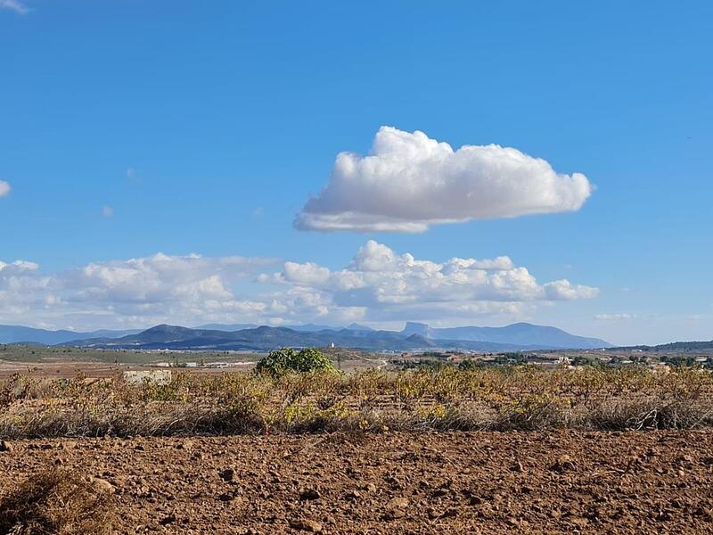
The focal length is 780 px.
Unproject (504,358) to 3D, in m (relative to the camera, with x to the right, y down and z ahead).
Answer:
(12.10, 7.50, 64.31)

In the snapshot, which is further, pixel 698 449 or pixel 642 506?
pixel 698 449

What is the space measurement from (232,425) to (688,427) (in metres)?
8.12

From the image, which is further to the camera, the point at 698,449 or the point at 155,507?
the point at 698,449

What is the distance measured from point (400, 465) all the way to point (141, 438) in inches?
185

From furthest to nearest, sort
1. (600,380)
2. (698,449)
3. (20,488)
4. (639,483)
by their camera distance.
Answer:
1. (600,380)
2. (698,449)
3. (639,483)
4. (20,488)

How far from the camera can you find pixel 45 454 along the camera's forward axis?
36.5ft

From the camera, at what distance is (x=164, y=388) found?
16.1m

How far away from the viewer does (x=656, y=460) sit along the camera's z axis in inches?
422

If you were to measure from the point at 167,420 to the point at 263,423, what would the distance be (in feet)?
5.34

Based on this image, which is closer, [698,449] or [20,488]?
[20,488]

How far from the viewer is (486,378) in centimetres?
1898

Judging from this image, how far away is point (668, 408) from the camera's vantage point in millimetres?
14258

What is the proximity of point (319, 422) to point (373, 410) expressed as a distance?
1056 mm

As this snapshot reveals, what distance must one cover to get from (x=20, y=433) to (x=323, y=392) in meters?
6.15

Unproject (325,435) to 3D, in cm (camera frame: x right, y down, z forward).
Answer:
(-50, 274, 1279)

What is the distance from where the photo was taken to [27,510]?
708 centimetres

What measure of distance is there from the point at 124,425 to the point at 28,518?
20.7 ft

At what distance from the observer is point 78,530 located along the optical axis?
6.89 m

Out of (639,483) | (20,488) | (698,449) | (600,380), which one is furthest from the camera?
(600,380)

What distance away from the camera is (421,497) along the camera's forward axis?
8.85 m

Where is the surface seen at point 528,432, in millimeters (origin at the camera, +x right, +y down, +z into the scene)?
(2914, 2794, 13242)

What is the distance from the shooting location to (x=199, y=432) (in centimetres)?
1355
